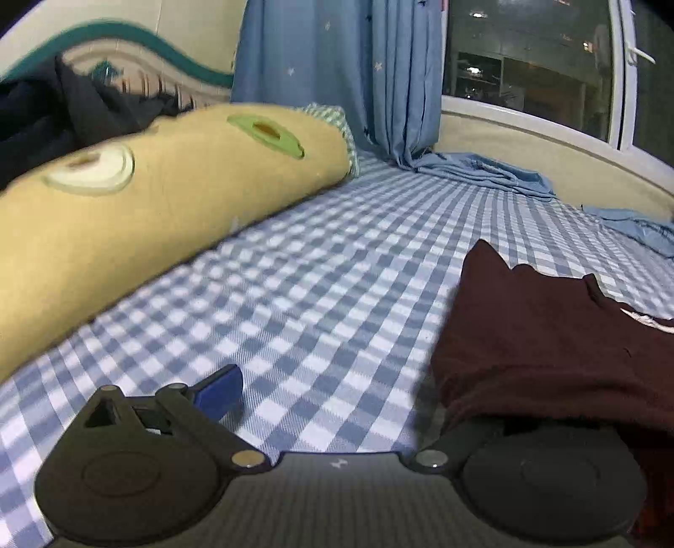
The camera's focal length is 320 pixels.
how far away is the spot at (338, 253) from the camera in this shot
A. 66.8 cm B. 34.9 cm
B. 34.9 cm

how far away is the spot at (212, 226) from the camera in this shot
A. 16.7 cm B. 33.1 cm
B. 33.1 cm

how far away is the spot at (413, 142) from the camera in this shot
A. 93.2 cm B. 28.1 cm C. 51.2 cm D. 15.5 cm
A. 93.2 cm

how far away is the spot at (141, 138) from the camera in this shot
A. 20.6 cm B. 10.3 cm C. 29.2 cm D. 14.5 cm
C. 29.2 cm

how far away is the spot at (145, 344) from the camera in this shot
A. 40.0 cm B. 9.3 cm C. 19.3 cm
C. 19.3 cm

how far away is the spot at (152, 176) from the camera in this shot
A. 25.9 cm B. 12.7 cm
A. 25.9 cm

